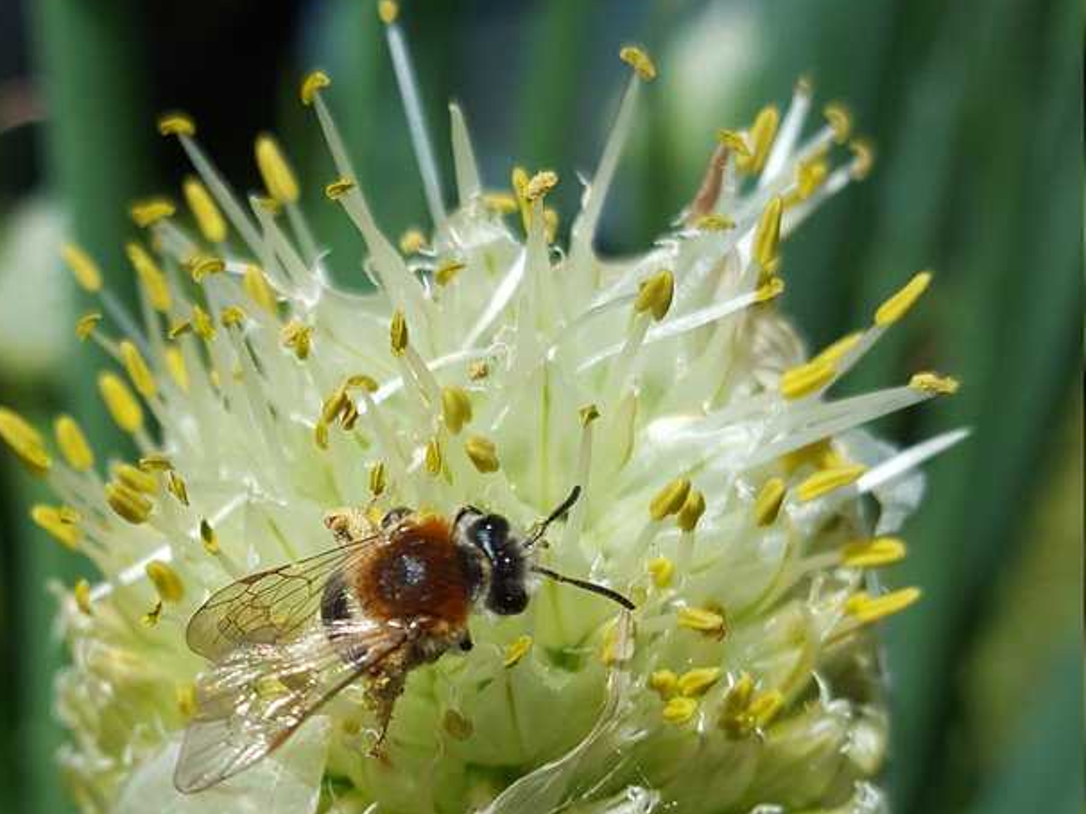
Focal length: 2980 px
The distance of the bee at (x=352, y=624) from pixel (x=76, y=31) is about 5.0 cm.
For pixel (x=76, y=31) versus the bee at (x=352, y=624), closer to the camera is the bee at (x=352, y=624).
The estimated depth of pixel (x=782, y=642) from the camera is 10.4 cm.
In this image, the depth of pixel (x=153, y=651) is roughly 10.9 cm.
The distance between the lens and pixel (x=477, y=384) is 10.7 cm.
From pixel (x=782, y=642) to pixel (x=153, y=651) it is 2.3 cm.
